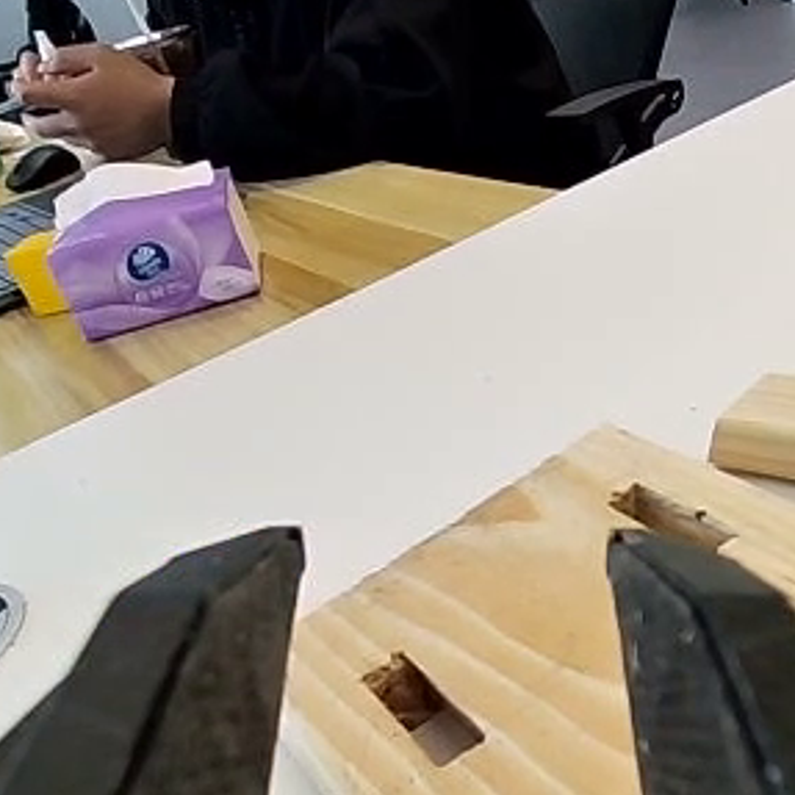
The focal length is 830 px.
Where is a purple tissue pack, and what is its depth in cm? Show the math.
Location: (139, 261)
Endpoints: (58, 284), (249, 228)
Size in pixels = √((249 - 58)² + (284 - 228)²) = 199 px
True size ≈ 12.4 cm
Depth = focal length · true size / size in pixels = 830 · 12.4 / 199 = 51.7 cm
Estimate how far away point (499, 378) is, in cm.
35.0
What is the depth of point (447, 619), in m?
0.22
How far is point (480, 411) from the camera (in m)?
0.33
